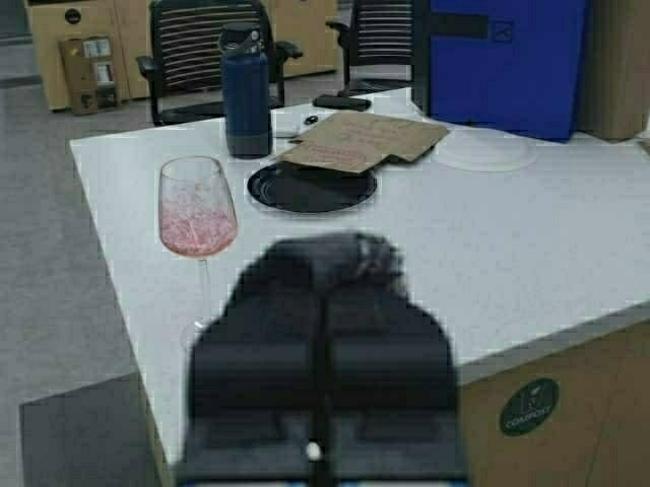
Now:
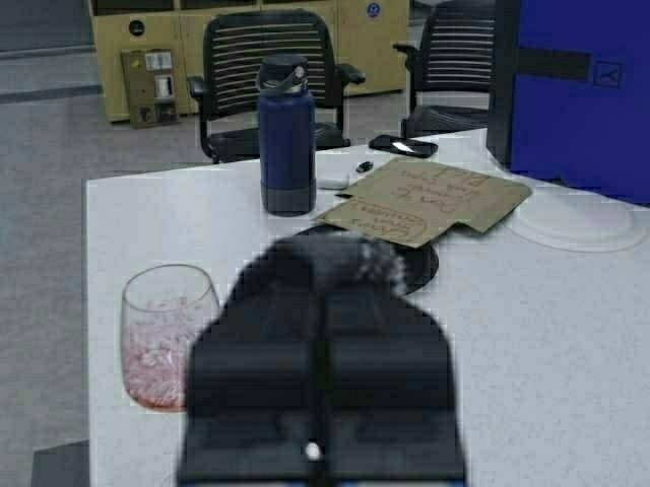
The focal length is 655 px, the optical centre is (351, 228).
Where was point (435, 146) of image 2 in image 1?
[369, 102]
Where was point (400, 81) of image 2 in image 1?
[333, 61]
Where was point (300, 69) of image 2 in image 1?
[255, 33]
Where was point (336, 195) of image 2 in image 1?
[289, 142]
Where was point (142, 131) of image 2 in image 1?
[85, 117]
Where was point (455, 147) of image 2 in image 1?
[386, 103]
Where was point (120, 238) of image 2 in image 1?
[111, 182]
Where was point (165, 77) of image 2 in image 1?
[103, 64]
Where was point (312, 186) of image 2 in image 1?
[270, 131]
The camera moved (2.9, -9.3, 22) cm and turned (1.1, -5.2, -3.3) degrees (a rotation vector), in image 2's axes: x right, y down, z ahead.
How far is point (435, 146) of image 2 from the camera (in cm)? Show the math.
In image 1: (369, 102)
Lens distortion: small
With the camera's turn undone = (369, 102) rotated by (-1.1, 5.2, 3.3) degrees = (436, 117)
Parallax in y = 117 - 146 = -29 px
Pixels from centre = 117 - 228 = -111 px
Depth = (focal length * move down - pixels from centre * move ahead) / parallax = (655 * (-9.3) - (-111) * 22) / (-29) = (-6091.5 - (-2442)) / (-29) = -3649.5 / (-29) = 125.8 cm
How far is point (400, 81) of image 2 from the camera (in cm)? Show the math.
In image 1: (333, 61)
Lens distortion: small
With the camera's turn undone = (333, 61) rotated by (-1.1, 5.2, 3.3) degrees = (402, 75)
Parallax in y = 75 - 81 = -6 px, too small to triangulate
Estimated depth ≈ 443.4 cm
